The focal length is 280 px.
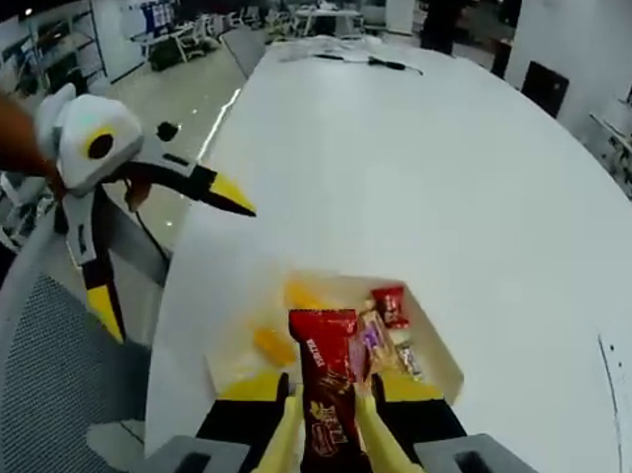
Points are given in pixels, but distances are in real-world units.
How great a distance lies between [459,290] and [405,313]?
8.8 cm

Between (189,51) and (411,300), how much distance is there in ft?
19.665

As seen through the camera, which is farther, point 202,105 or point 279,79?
point 202,105

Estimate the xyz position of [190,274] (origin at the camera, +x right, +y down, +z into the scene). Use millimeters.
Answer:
(-151, 44, 306)

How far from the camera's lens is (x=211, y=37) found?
14.515 feet

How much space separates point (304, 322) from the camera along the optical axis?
5.62 inches

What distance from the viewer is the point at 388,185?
40.5cm

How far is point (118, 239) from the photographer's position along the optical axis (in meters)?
0.270

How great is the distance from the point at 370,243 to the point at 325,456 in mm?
259

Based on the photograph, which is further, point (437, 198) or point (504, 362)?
point (437, 198)

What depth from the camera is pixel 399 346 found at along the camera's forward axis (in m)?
0.236

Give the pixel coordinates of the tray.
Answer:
(445, 358)

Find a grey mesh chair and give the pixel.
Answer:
(50, 364)

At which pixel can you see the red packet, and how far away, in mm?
(329, 389), 123 mm

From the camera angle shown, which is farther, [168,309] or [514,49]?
[514,49]

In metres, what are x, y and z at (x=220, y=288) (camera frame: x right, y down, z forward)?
(-0.107, 0.058, 0.294)

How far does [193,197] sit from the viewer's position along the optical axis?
0.232m

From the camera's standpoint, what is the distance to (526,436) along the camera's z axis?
164 mm

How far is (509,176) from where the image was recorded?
43.9 cm

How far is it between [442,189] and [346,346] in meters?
0.348
